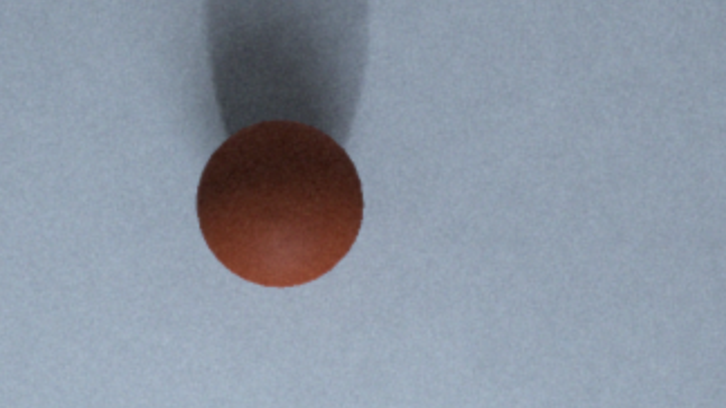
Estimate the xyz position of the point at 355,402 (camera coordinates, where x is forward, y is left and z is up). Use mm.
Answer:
(226, 2, -61)

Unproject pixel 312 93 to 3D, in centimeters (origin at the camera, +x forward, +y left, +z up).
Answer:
(20.4, 1.4, 3.1)

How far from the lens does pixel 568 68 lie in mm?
204

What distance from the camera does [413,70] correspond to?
0.203 m

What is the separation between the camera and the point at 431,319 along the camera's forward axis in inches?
8.66

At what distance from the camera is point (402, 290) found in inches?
8.57

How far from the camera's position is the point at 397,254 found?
0.215m

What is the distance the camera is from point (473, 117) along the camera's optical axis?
20.6cm

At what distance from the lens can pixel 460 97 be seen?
8.07 inches

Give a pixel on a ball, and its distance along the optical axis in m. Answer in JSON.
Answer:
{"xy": [278, 202], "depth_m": 0.167}

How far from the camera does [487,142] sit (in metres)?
0.208
